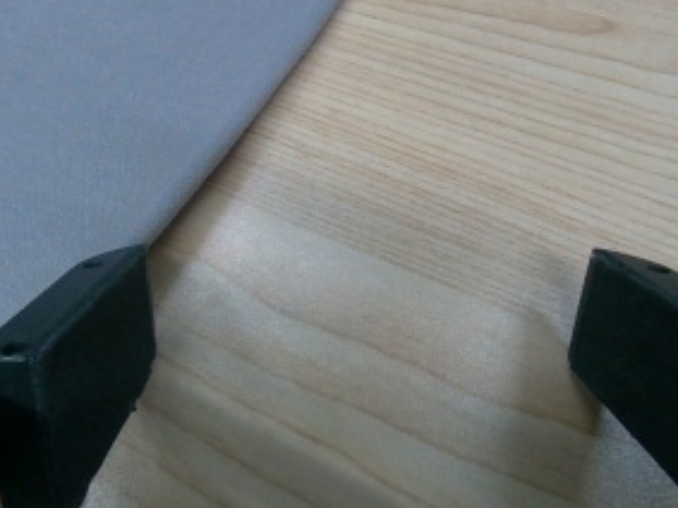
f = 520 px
Question: Find the distance between the point located at (x=22, y=123) and the camera. Answer in cm.
Answer: 12.5 centimeters

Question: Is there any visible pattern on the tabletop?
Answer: Yes, it has wavy and straight wood grain lines running across it.

Question: Range to the spot at (x=202, y=413) (cm)?
Answer: 9.5 centimeters

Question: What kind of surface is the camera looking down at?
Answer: A light wooden surface

Question: Estimate the real-world distance between the spot at (x=650, y=190) and the point located at (x=22, y=123). Answer in cm.
Answer: 15.2 centimeters

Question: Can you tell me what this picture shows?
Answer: A close view of a pale wooden surface with smooth grey-blue fabric covering the upper left, and two black gripper fingers at the left and right edges.

